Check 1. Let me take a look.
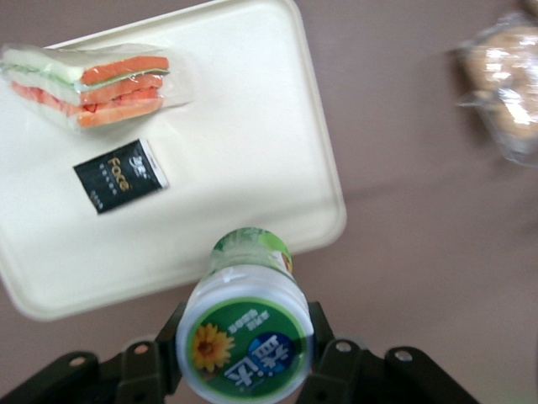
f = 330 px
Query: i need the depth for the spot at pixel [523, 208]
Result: ~0.376 meters
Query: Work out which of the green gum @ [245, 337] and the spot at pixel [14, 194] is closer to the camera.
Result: The green gum @ [245, 337]
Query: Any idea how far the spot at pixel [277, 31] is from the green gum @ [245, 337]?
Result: ~0.304 meters
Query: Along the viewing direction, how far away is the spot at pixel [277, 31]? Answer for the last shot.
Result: ~0.325 meters
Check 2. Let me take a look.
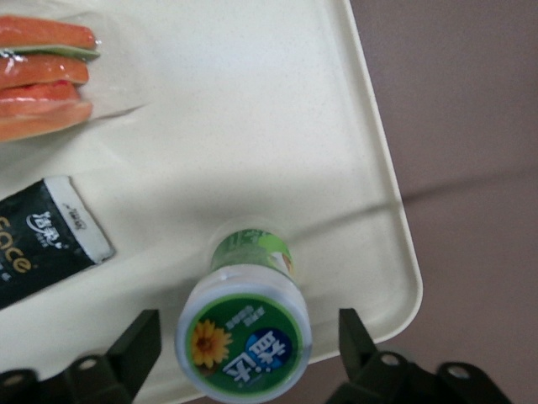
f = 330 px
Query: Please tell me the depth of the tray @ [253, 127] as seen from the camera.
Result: ~0.191 meters
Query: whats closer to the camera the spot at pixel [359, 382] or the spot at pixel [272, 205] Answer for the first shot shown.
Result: The spot at pixel [359, 382]
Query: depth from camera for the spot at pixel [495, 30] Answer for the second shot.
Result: ~0.185 meters
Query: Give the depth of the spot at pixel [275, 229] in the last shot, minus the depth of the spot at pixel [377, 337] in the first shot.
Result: -0.203 meters
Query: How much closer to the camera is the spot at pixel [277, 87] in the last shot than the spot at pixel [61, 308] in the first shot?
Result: 0.192 meters
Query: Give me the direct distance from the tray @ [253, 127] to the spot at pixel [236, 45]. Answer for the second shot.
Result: ~0.046 meters
